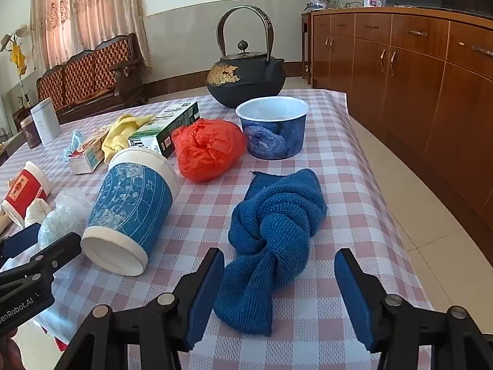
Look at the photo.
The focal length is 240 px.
Question: Does the blue cup lie within pixel columns width / 2 to width?
Answer: no

Question: If a flash went off at the camera, which object would its light reach last, the blue cup or the black iron kettle?
Answer: the black iron kettle

Question: If the picture were mirrored horizontally, on which side of the black iron kettle would the blue cup show up, left or right?
Answer: right

Question: Is it correct to say that the blue cup sits nearer to the camera than the black iron kettle?
Answer: yes

